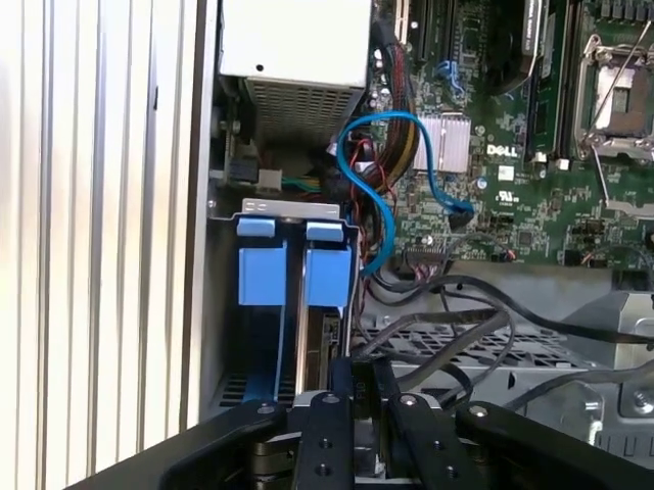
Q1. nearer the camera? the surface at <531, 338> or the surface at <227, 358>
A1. the surface at <227, 358>

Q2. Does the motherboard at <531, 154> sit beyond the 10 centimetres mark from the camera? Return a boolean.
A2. true

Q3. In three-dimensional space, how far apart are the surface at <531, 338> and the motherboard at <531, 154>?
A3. 15.1 centimetres

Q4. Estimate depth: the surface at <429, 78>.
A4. 31.9 centimetres

